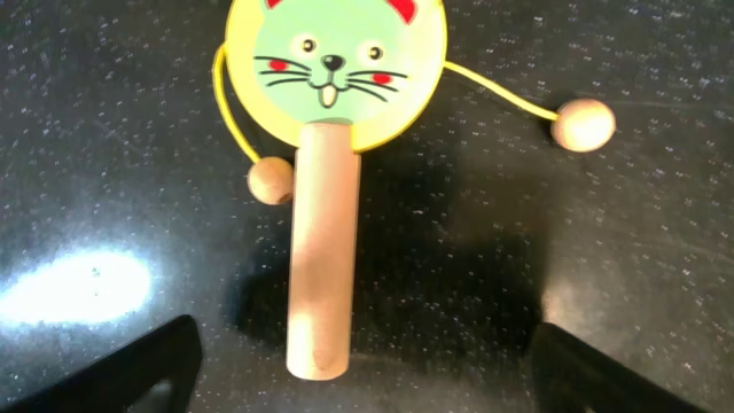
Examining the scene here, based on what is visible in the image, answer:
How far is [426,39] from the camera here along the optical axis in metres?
0.08

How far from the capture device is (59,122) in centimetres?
10.3

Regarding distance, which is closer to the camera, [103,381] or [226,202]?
[103,381]

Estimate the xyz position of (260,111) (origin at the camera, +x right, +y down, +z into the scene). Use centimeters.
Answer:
(-2.4, -2.3, 8.7)

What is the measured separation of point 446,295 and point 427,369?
22 mm

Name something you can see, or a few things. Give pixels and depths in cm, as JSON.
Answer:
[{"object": "black table", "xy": [92, 172], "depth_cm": 10.4}, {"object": "green-and-yellow disc", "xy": [333, 98], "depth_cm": 8.5}]

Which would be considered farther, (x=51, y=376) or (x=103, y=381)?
(x=51, y=376)

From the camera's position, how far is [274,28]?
84mm

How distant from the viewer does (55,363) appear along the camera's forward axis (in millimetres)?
112

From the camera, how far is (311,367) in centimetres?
8.6

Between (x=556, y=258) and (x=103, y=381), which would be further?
(x=556, y=258)

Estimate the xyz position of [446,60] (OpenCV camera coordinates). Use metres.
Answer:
(0.020, -0.037, 0.092)

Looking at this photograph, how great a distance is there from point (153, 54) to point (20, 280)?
0.08 meters

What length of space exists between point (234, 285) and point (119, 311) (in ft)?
0.12

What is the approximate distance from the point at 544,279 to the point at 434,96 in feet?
0.18

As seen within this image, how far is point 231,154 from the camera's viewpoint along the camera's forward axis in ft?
0.33

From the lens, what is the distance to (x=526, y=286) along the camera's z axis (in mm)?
97

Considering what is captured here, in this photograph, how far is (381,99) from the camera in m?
0.08
